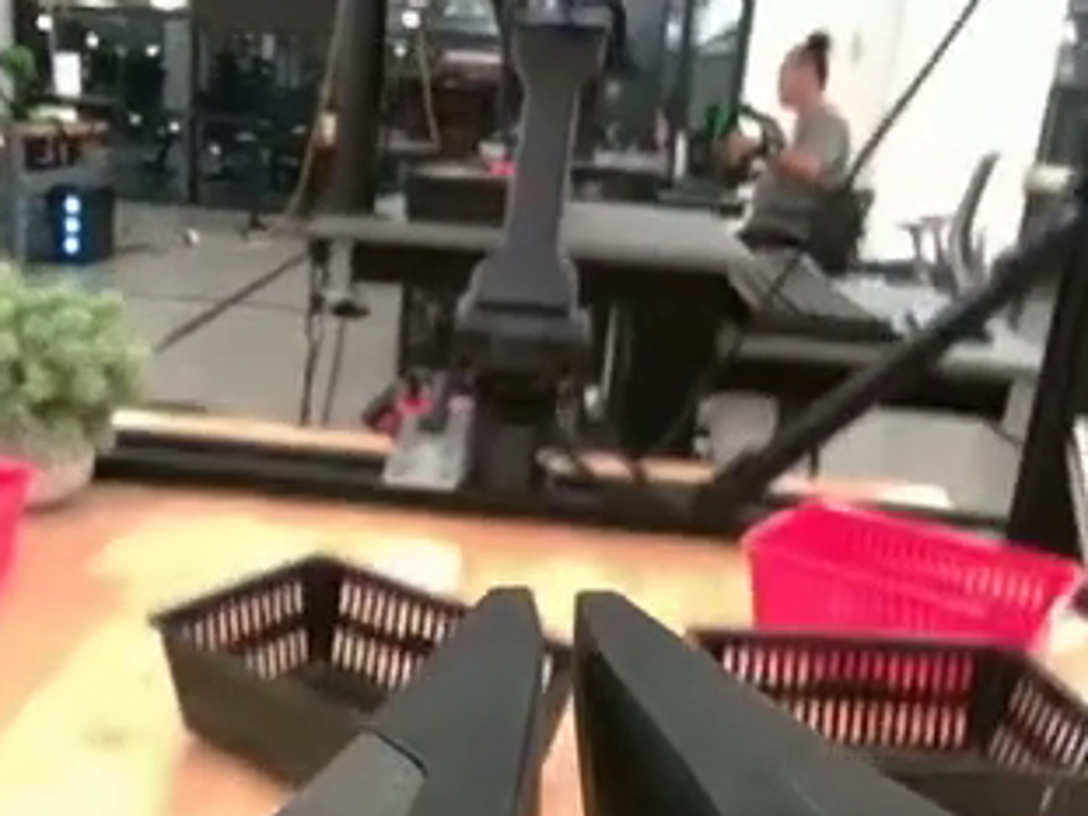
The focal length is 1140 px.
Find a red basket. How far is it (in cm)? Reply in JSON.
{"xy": [816, 579], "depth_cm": 58.5}
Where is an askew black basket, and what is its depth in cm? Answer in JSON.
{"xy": [302, 646], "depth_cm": 54.4}
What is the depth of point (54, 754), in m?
0.464
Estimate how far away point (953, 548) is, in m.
0.628
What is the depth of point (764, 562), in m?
0.602
